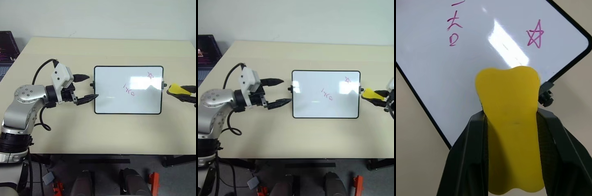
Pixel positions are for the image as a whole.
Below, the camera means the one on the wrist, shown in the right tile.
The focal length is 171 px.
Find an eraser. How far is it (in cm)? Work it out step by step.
Pixel: (511, 127)
Endpoints: (506, 69), (514, 187)
Span in the image = √((514 − 506)² + (187 − 69)²) = 118 px
True span ≈ 6.2 cm
Depth = focal length × true span ÷ span in the image = 171 × 6.2 ÷ 118 = 9.0 cm
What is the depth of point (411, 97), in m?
0.22
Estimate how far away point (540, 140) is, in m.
0.09
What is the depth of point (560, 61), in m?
0.18
